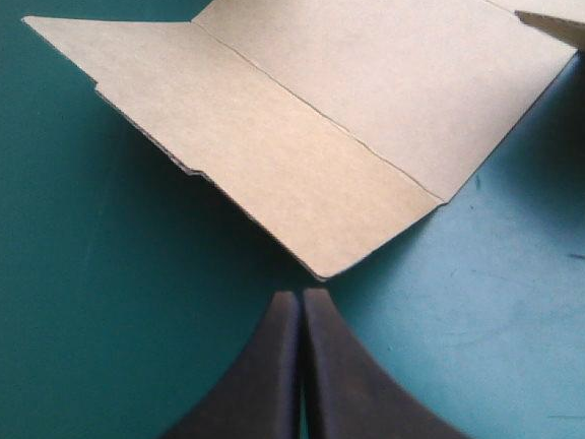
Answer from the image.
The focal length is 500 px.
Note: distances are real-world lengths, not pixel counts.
Straight-line distance, the point at column 73, row 143 to the point at column 564, row 210? A rough figure will do. Write numbers in words.
two hundred fifty-six millimetres

please estimate depth for the point at column 567, row 196
A rough figure will do. Write numbers in words.
two hundred twenty-nine millimetres

Depth order question: does the point at column 389, row 265 come after the point at column 73, row 143 going away from the camera? True or false?
false

